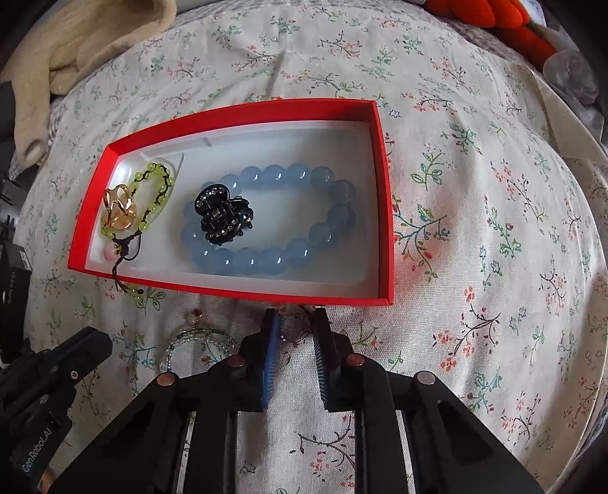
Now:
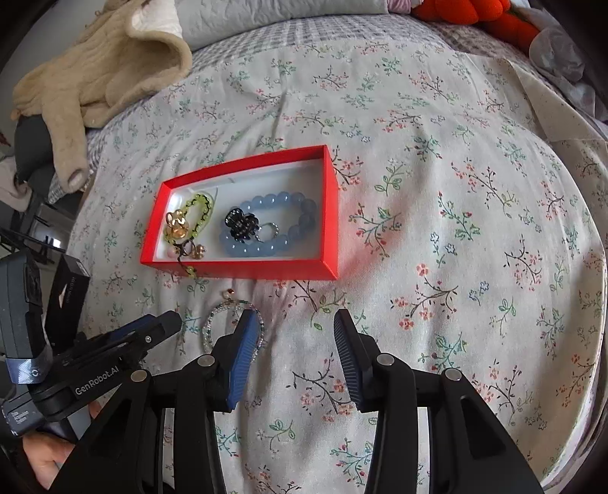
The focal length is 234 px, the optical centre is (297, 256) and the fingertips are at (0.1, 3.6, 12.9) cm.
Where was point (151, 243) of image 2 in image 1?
[83, 235]
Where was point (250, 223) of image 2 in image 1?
[238, 215]
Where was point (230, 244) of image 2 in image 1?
[200, 248]
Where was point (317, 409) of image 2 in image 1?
[333, 475]
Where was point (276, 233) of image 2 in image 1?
[285, 234]
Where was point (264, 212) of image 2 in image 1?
[262, 196]
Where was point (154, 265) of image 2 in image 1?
[84, 270]
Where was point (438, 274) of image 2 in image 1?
[483, 299]
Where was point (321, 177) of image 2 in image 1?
[368, 147]
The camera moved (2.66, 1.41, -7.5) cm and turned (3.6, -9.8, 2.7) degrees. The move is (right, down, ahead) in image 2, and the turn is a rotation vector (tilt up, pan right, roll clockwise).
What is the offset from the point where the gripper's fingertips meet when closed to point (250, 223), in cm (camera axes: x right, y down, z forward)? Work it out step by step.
Same point in image 1: (238, 215)
Lens distortion: small
Corrected for the turn = (238, 215) rotated by (-3.6, 9.8, -2.7) degrees = (278, 233)
Parallax in x = 278 - 250 = 28 px
Pixels from centre = 278 - 297 = -19 px
Depth = (focal length · move right - pixels from centre · move ahead) / parallax = (234 · 2.66 - (-19) · (-7.5)) / 28 = (622.44 - 142.5) / 28 = 479.94 / 28 = 17.1 cm
Right of the camera = (x - centre x) · depth / focal length = (250 - 297) · 17.1 / 234 = -3.4 cm
Down from the camera = (y - centre y) · depth / focal length = (223 - 256) · 17.1 / 234 = -2.4 cm
From the fingertips = (right, down, depth) - fingertips = (-3.4, -2.4, 17.1) - (0.1, 3.6, 12.9) = (-3.5, -6.0, 4.2) cm
Is that point where the fingertips would close? no
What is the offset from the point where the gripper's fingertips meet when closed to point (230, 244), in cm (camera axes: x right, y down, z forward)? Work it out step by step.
Same point in image 1: (200, 248)
Lens distortion: small
Corrected for the turn = (200, 248) rotated by (-3.6, 9.8, -2.7) degrees = (244, 266)
Parallax in y = 266 - 244 = 22 px
Pixels from centre = 266 - 256 = 10 px
Depth = (focal length · move down - pixels from centre · move ahead) / parallax = (234 · 1.41 - 10 · (-7.5)) / 22 = (329.94 - (-75)) / 22 = 404.94 / 22 = 18.4 cm
Right of the camera = (x - centre x) · depth / focal length = (230 - 297) · 18.4 / 234 = -5.3 cm
Down from the camera = (y - centre y) · depth / focal length = (244 - 256) · 18.4 / 234 = -0.9 cm
From the fingertips = (right, down, depth) - fingertips = (-5.3, -0.9, 18.4) - (0.1, 3.6, 12.9) = (-5.4, -4.5, 5.5) cm
Is that point where the fingertips would close? no
